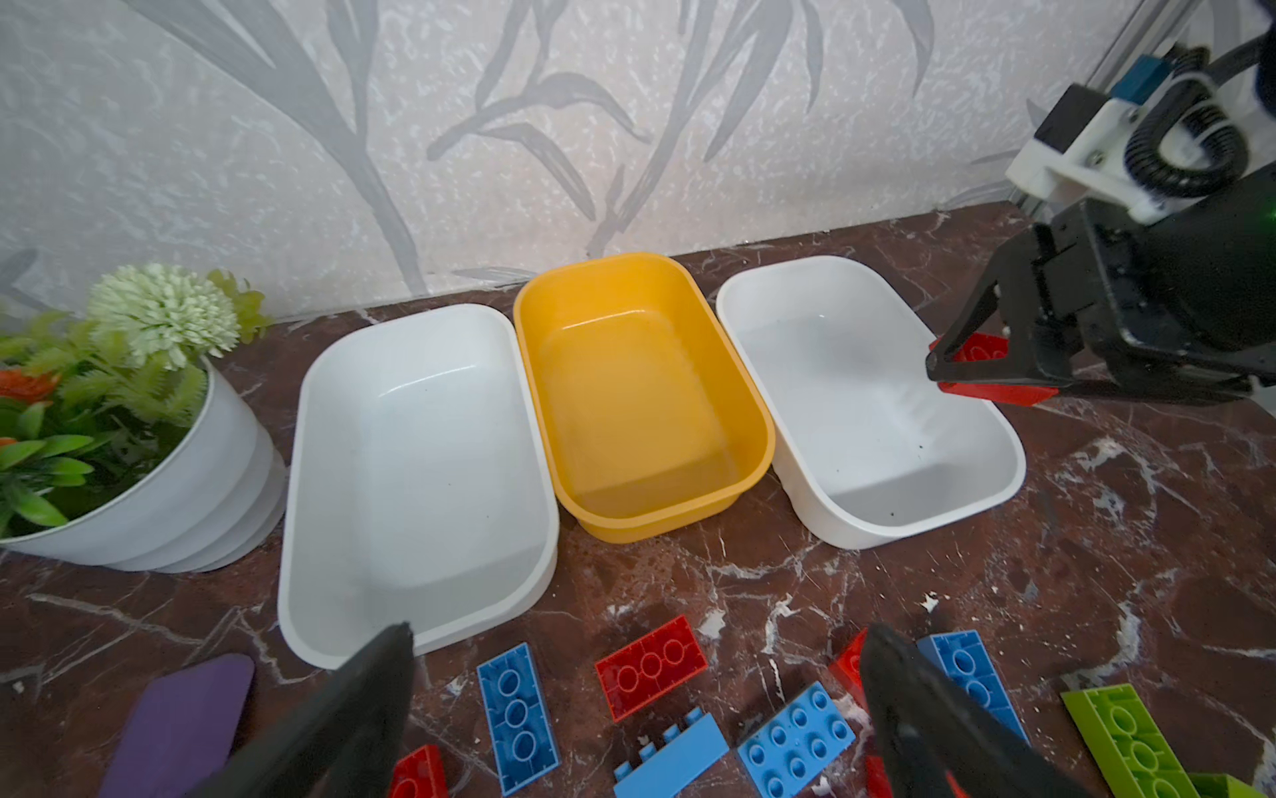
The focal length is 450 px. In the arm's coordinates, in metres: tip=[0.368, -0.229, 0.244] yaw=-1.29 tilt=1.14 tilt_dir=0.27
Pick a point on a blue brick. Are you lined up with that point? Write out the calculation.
Blue brick: pixel (525, 749)
Spot straight below the gripper: (624, 740)
Offset right in the picture ≈ -0.056 m
Offset up in the picture ≈ -0.005 m
Picture right, in the arm's axes = (cos(yaw), sin(yaw)) = (cos(-1.29), sin(-1.29)) = (0.277, -0.961)
Picture up, in the arm's axes = (-sin(yaw), cos(yaw)) = (0.961, 0.277)
Move = offset right · picture right + offset up · picture up = -0.056 · (0.277, -0.961) + (-0.005) · (0.961, 0.277) = (-0.020, 0.052) m
Goal = tip + move = (0.368, -0.229) + (-0.020, 0.052) = (0.348, -0.177) m
Distance to move = √((-0.020)² + 0.052²) = 0.056 m
Lined up (within 0.02 m)? 0.056 ≥ 0.02, so no
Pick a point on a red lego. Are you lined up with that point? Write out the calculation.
Red lego: pixel (662, 658)
Spot straight below the gripper: (624, 740)
Offset right in the picture ≈ 0.024 m
Offset up in the picture ≈ 0.038 m
Picture right, in the arm's axes = (cos(yaw), sin(yaw)) = (cos(-1.29), sin(-1.29)) = (0.277, -0.961)
Picture up, in the arm's axes = (-sin(yaw), cos(yaw)) = (0.961, 0.277)
Move = offset right · picture right + offset up · picture up = 0.024 · (0.277, -0.961) + 0.038 · (0.961, 0.277) = (0.043, -0.013) m
Goal = tip + move = (0.368, -0.229) + (0.043, -0.013) = (0.411, -0.242) m
Distance to move = √(0.043² + (-0.013)²) = 0.045 m
Lined up (within 0.02 m)? 0.045 ≥ 0.02, so no
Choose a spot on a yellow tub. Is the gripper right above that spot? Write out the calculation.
Yellow tub: pixel (658, 430)
Spot straight below the gripper: (624, 740)
Offset right in the picture ≈ 0.029 m
Offset up in the picture ≈ 0.205 m
Picture right, in the arm's axes = (cos(yaw), sin(yaw)) = (cos(-1.29), sin(-1.29)) = (0.277, -0.961)
Picture up, in the arm's axes = (-sin(yaw), cos(yaw)) = (0.961, 0.277)
Move = offset right · picture right + offset up · picture up = 0.029 · (0.277, -0.961) + 0.205 · (0.961, 0.277) = (0.205, 0.029) m
Goal = tip + move = (0.368, -0.229) + (0.205, 0.029) = (0.573, -0.200) m
Distance to move = √(0.205² + 0.029²) = 0.207 m
Lined up (within 0.02 m)? 0.207 ≥ 0.02, so no
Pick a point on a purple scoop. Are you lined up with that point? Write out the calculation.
Purple scoop: pixel (179, 729)
Spot straight below the gripper: (624, 740)
Offset right in the picture ≈ -0.259 m
Offset up in the picture ≈ 0.006 m
Picture right, in the arm's axes = (cos(yaw), sin(yaw)) = (cos(-1.29), sin(-1.29)) = (0.277, -0.961)
Picture up, in the arm's axes = (-sin(yaw), cos(yaw)) = (0.961, 0.277)
Move = offset right · picture right + offset up · picture up = -0.259 · (0.277, -0.961) + 0.006 · (0.961, 0.277) = (-0.066, 0.251) m
Goal = tip + move = (0.368, -0.229) + (-0.066, 0.251) = (0.302, 0.022) m
Distance to move = √((-0.066)² + 0.251²) = 0.260 m
Lined up (within 0.02 m)? 0.260 ≥ 0.02, so no
